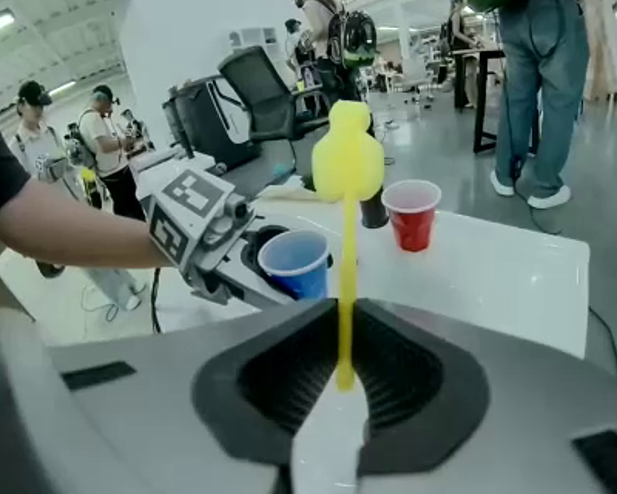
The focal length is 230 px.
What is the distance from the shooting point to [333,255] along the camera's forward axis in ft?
1.213

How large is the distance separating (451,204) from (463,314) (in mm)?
1109

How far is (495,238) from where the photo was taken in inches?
9.85

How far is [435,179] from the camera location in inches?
51.26

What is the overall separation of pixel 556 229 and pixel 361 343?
1.210 metres

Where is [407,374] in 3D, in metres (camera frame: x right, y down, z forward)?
(0.031, 0.043, 0.071)

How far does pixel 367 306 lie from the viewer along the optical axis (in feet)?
0.351

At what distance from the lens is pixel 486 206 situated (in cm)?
98.1

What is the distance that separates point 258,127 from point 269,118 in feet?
0.516

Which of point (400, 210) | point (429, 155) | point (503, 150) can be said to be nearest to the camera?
point (400, 210)

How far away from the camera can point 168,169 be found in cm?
126.5

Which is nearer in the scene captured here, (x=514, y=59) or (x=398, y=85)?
(x=514, y=59)

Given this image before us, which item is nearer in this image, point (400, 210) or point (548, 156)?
point (400, 210)

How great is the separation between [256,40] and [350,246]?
4540 mm

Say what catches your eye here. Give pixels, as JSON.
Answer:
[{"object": "yellow brush", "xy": [347, 158]}]

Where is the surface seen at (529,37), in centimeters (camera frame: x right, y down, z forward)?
(82.5, -73.8, 39.6)

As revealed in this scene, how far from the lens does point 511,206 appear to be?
0.904m

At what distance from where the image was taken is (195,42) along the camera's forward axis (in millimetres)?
2367
